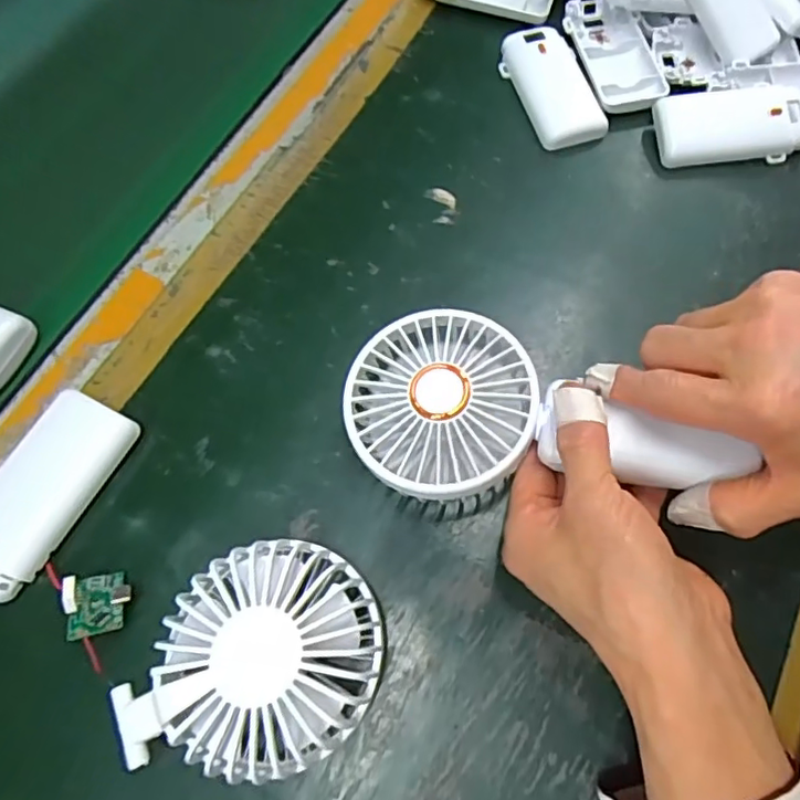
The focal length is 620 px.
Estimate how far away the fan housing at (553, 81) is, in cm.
40.6
